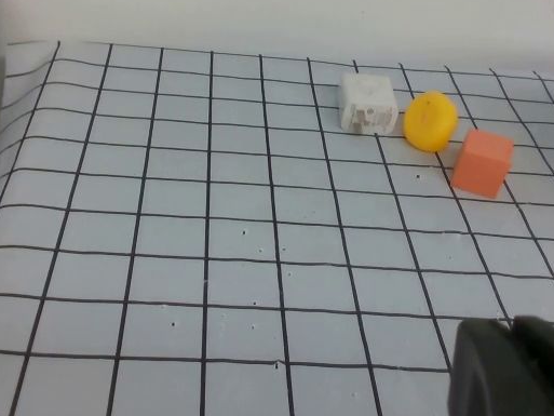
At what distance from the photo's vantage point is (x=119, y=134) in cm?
51.9

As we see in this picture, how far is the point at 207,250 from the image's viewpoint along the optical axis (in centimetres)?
43.4

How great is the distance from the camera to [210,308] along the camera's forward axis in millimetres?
397

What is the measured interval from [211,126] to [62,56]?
169mm

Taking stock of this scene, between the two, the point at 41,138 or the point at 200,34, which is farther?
the point at 200,34

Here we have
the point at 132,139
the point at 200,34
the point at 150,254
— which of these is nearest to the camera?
the point at 150,254

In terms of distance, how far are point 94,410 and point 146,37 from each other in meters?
0.413

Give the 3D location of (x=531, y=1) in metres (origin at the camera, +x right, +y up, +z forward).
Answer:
(0.255, 0.208, 0.670)

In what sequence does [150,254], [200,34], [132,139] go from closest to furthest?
[150,254] → [132,139] → [200,34]

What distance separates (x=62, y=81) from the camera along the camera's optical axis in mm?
566

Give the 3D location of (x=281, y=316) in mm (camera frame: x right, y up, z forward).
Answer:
(3, -66, 401)

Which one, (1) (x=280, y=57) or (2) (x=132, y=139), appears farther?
(1) (x=280, y=57)

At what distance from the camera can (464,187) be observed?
1.729 feet

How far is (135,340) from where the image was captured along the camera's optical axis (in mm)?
371

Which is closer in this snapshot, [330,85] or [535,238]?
[535,238]

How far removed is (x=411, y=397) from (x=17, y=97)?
407mm

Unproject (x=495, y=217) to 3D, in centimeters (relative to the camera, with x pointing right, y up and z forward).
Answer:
(16.6, -0.7, 50.8)

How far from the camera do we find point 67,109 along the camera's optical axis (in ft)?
1.758

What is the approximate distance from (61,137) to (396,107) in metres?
0.279

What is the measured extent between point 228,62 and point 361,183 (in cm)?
20.6

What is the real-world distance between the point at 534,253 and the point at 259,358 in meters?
0.229

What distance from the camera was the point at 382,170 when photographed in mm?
534

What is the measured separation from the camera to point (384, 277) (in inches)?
17.33
